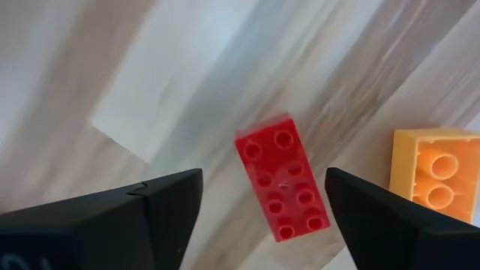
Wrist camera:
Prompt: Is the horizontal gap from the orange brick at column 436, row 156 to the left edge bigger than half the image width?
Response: yes

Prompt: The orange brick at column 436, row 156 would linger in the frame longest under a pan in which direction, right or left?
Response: right

